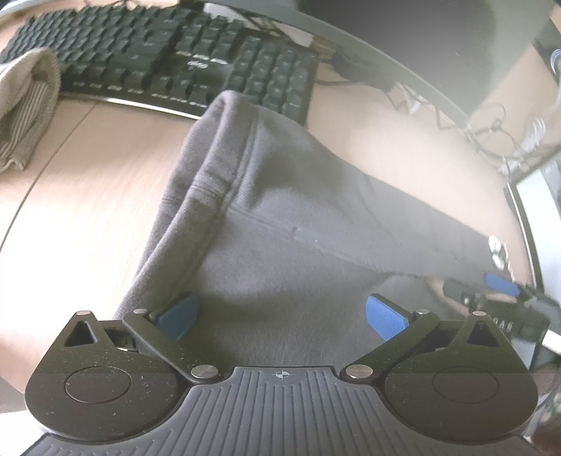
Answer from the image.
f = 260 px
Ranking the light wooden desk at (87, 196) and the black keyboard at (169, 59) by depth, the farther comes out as the black keyboard.
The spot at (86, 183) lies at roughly 0.16 meters from the camera.
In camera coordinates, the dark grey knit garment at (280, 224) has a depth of 0.18 meters.
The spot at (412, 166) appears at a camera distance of 0.31 meters.
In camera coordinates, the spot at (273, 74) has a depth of 0.21 meters.
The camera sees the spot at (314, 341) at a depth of 0.17 meters.
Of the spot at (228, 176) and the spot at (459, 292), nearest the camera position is the spot at (228, 176).
